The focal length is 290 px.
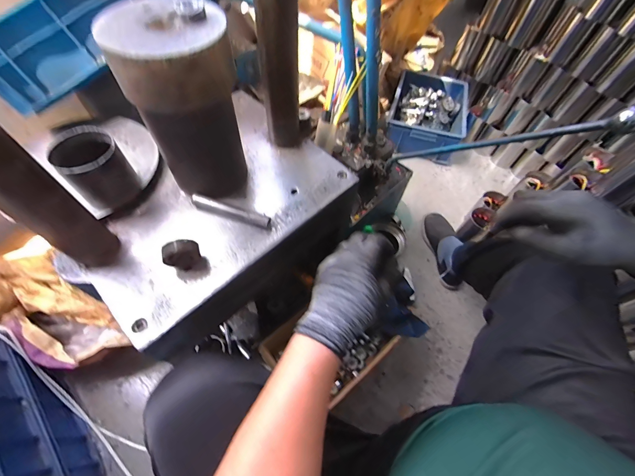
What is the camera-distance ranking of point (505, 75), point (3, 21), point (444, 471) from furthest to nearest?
point (505, 75), point (3, 21), point (444, 471)

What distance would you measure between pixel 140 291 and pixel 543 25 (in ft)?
4.716

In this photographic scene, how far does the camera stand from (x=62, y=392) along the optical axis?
694mm

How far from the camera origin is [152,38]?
0.323 meters

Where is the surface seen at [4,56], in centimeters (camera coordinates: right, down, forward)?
(-49.2, -28.6, 45.9)

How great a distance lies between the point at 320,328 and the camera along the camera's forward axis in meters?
0.322

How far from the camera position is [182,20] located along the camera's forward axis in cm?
34.7

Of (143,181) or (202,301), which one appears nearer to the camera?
(202,301)

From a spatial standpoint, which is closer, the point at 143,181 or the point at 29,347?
the point at 143,181

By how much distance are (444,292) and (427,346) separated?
0.605 feet

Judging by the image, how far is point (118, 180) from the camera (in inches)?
17.75

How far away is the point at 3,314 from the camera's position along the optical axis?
0.730 metres

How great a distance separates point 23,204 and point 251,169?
333mm

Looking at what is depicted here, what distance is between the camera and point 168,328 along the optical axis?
41.2 centimetres

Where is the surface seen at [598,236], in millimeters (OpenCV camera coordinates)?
(311, -2, 323)

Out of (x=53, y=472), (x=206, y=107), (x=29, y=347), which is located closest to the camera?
(x=206, y=107)

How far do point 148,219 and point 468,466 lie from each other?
0.563 m

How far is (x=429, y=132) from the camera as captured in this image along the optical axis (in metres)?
1.097

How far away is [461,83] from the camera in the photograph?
1250 mm

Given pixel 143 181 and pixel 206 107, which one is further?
pixel 143 181

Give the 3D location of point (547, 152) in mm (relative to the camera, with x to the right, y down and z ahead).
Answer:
(810, -302, 1027)

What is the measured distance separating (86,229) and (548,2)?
1.435 meters

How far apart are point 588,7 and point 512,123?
1.139 feet
